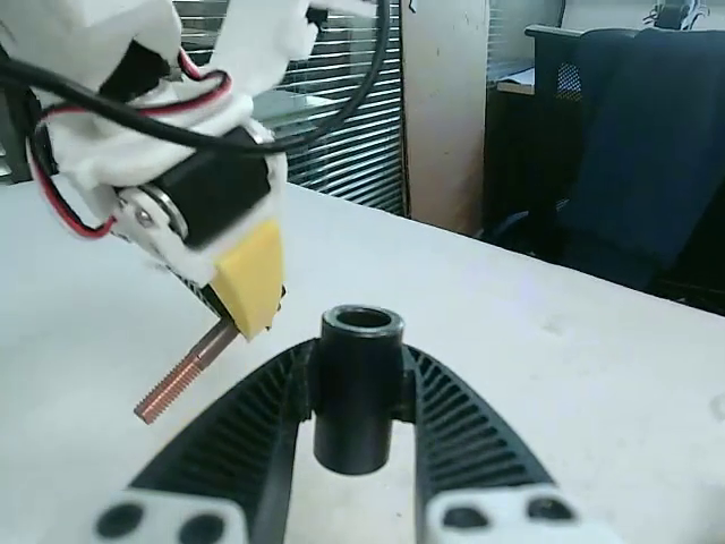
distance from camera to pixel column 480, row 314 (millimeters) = 384
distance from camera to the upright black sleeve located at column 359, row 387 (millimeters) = 119
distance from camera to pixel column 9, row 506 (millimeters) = 231
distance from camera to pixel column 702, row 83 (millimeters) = 455
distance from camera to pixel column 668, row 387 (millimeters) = 324
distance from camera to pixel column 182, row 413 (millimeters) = 291
